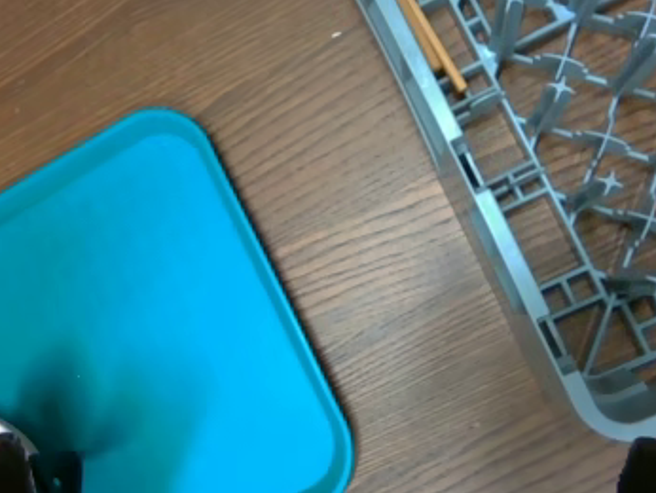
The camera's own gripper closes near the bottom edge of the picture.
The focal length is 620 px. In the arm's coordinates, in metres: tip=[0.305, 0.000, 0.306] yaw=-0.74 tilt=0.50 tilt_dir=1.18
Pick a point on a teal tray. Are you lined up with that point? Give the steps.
Teal tray: at (101, 323)
Where the gripper would land: (415, 316)
Gap right in the picture ≈ -0.228 m
Gap up in the picture ≈ -0.009 m
Picture right, in the arm's axes = (cos(yaw), sin(yaw)) = (cos(-0.74), sin(-0.74)) = (0.738, -0.674)
Picture up, in the arm's axes = (-sin(yaw), cos(yaw)) = (0.674, 0.738)
Move = gap right * picture right + gap up * picture up = -0.228 * (0.738, -0.674) + (-0.009) * (0.674, 0.738) = (-0.174, 0.147) m
Goal = tip + move = (0.305, 0.000) + (-0.174, 0.147) = (0.131, 0.147) m
Length of the move = sqrt((-0.174)^2 + 0.147^2) = 0.228 m
Lined up (within 0.02 m)? 0.228 >= 0.02, so no
